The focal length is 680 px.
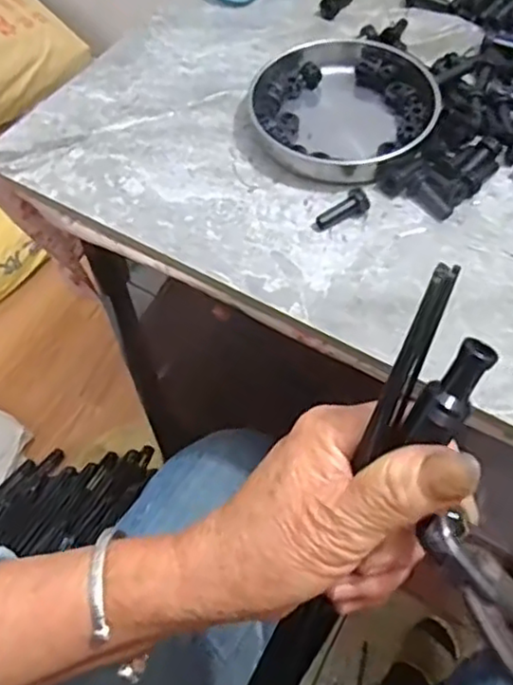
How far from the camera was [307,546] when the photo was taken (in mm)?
249

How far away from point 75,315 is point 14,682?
3.935 ft

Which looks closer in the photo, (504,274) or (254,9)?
(504,274)

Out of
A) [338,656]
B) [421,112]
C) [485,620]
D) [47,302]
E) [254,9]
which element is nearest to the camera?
[485,620]

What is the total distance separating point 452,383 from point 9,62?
3.935ft

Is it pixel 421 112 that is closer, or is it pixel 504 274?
pixel 504 274

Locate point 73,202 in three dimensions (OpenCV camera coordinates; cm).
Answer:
(-13.6, -10.4, 50.0)

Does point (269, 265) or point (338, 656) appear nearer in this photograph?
point (269, 265)

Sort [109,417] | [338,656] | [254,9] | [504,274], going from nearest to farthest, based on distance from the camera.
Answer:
[504,274] → [254,9] → [338,656] → [109,417]

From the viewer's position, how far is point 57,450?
124.4 cm

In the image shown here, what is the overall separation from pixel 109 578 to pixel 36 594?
0.032 m

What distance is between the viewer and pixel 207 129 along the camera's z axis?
53.5 cm

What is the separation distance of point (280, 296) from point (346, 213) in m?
0.081

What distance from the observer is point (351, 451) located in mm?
264

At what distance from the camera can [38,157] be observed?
52.7 cm

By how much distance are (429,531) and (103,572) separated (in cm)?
13.0

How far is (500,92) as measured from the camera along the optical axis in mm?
531

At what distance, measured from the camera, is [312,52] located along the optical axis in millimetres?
548

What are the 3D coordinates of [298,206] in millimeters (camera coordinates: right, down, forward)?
(30, -98, 485)

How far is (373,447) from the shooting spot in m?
0.253

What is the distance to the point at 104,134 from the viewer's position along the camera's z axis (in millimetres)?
537

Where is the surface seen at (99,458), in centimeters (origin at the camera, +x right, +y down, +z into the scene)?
(-27.9, 20.5, 121.2)

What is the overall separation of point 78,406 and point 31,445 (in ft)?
0.355
